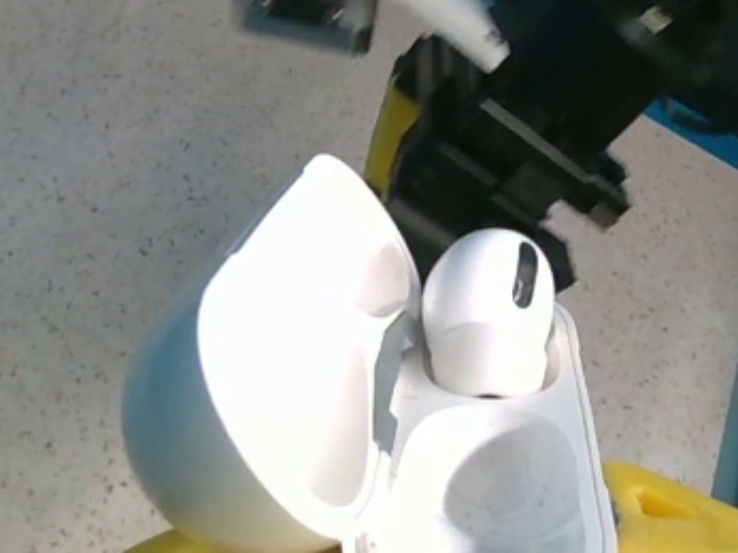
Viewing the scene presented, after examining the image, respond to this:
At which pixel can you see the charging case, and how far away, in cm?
(496, 551), 6.6 cm

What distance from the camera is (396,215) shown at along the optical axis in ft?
0.736

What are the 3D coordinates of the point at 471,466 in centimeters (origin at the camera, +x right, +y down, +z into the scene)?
(0.9, 1.7, 7.5)

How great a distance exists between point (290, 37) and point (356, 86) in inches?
14.22

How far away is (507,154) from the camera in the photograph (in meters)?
0.218

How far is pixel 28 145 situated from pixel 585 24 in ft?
1.140

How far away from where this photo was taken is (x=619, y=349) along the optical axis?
1.602 feet

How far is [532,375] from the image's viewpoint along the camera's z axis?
0.086 m

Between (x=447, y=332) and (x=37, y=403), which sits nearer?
(x=447, y=332)

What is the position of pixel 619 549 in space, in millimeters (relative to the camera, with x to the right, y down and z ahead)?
(21, 23, 69)

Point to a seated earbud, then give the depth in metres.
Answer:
(481, 309), 0.084 metres

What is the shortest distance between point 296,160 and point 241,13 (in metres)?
0.292

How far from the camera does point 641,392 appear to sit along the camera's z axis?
472mm

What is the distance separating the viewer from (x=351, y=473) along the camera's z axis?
6.7cm

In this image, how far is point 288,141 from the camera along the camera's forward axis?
0.527 meters

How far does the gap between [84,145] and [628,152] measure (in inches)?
15.57

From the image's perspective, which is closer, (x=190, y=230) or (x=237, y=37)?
(x=190, y=230)

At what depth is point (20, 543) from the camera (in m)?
0.337

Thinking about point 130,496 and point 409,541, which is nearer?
point 409,541
